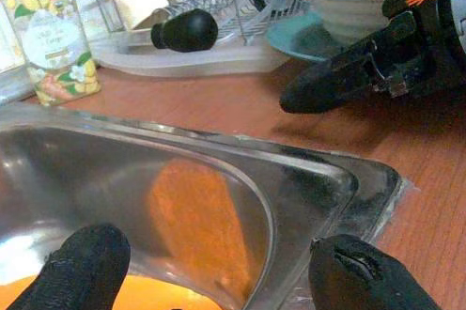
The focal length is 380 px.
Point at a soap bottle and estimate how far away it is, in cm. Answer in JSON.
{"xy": [41, 11], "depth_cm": 39.0}
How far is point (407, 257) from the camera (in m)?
0.173
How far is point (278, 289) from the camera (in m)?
0.164
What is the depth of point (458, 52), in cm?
19.6
